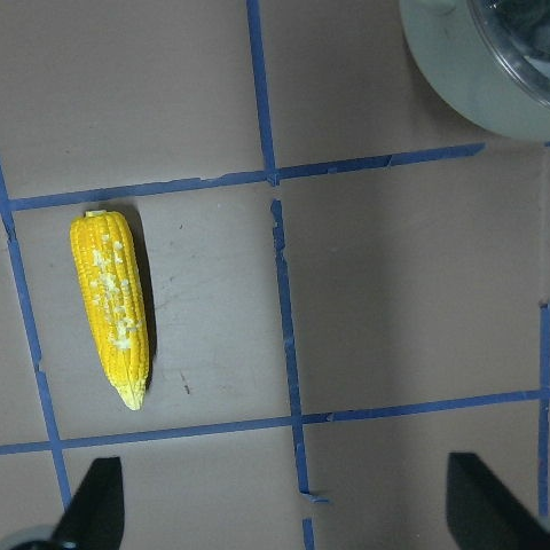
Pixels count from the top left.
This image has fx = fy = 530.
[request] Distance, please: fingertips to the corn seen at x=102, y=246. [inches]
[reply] 12.1
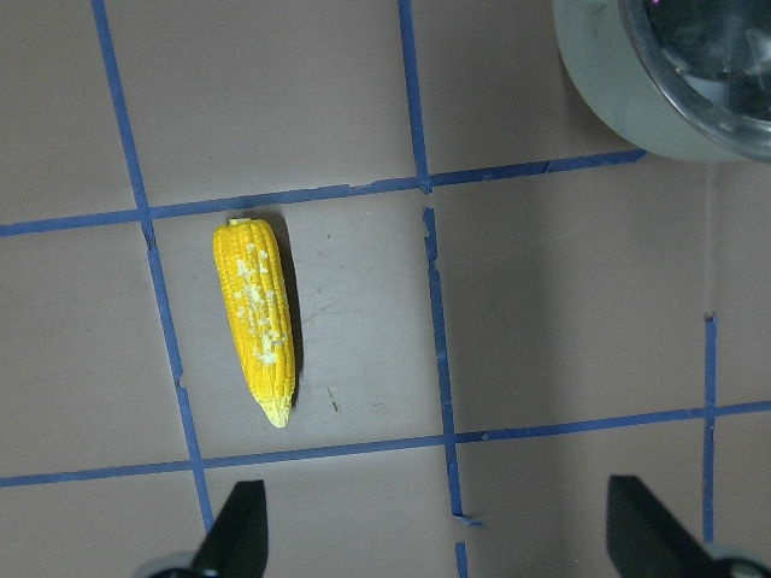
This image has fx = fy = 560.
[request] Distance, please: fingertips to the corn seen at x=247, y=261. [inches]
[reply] 12.2
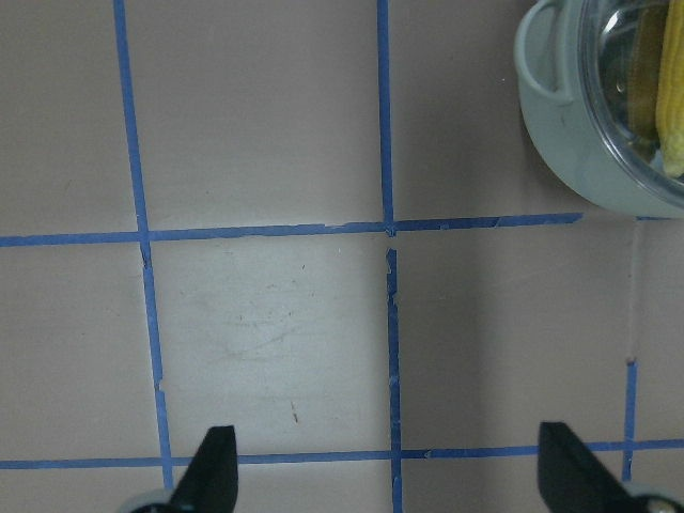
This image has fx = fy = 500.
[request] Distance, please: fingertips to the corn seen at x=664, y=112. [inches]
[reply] 14.6
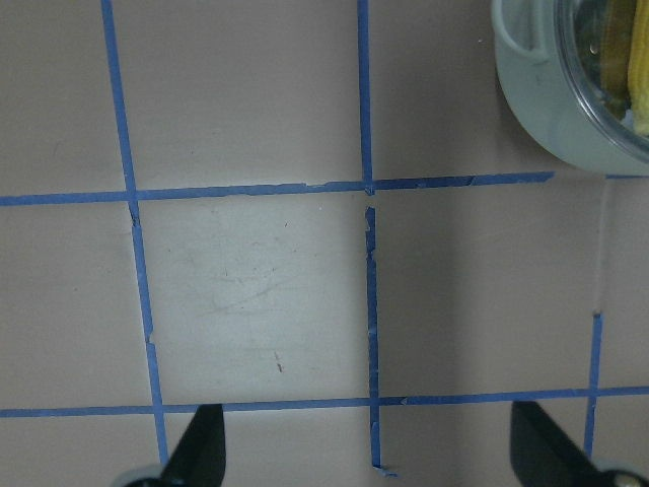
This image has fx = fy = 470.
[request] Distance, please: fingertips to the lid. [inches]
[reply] 15.5
